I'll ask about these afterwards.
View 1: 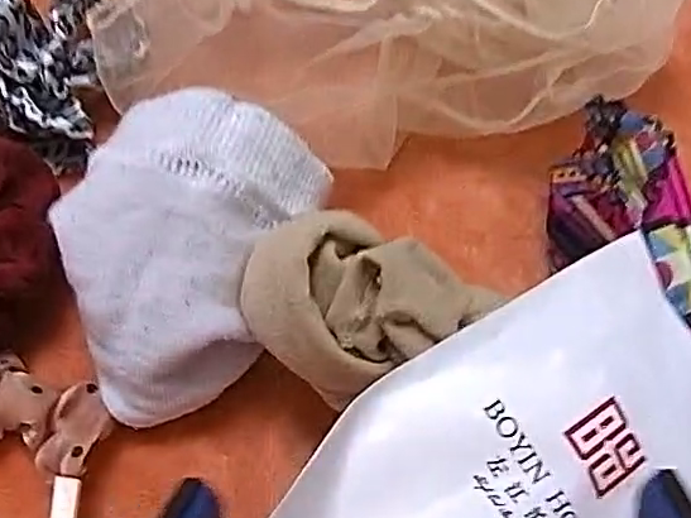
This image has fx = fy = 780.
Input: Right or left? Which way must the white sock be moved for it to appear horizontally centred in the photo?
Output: Right
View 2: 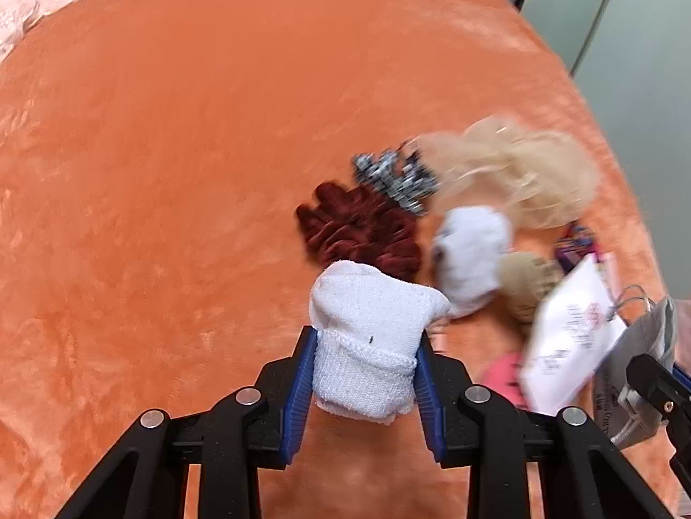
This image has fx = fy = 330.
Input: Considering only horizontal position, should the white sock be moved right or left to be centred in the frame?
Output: Left
